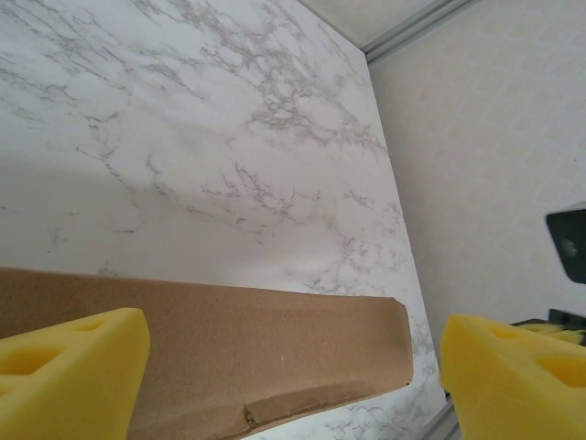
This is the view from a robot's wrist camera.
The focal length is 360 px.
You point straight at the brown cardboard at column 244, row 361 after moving 0.7 inches to the left and 1.5 inches down.
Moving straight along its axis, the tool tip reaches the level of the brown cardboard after 0.8 inches.
